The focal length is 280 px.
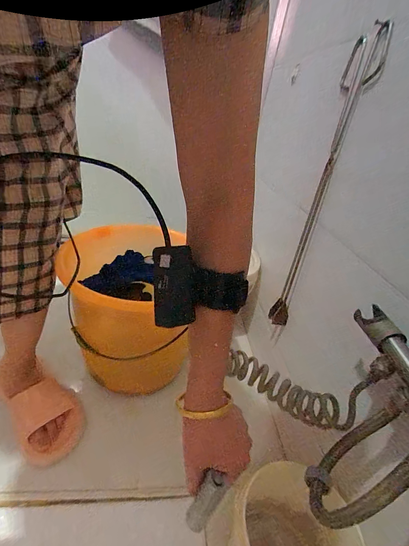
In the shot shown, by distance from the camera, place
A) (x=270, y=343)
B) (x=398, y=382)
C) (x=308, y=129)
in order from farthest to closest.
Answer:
(x=270, y=343), (x=308, y=129), (x=398, y=382)

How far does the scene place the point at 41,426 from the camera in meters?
0.508

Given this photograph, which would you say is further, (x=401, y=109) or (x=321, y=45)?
(x=321, y=45)

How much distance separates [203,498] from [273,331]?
1.505 ft

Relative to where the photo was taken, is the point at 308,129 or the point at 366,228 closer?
the point at 366,228

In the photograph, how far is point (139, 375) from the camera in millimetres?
607

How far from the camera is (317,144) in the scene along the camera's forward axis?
1.793 ft

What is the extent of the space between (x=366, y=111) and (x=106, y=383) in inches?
27.25

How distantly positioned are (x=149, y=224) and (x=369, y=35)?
52.8cm

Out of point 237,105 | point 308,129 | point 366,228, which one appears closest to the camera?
point 237,105

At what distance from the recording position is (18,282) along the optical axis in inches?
17.38

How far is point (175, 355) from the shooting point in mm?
594

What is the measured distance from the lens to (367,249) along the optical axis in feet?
1.367

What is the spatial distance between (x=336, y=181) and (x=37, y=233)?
500mm

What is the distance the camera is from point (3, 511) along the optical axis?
42.4 centimetres

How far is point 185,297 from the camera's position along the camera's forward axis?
0.252 metres

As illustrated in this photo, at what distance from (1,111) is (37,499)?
22.45 inches

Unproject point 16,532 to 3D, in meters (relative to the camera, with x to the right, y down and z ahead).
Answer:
(-0.278, 0.384, 0.413)

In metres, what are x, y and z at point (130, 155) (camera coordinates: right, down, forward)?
(-0.218, -0.347, 0.822)

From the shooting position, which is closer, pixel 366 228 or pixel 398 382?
pixel 398 382

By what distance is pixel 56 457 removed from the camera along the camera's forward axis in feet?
1.605

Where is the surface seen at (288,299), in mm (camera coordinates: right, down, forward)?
(188, 58, 623)

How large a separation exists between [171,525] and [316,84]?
84.2 centimetres
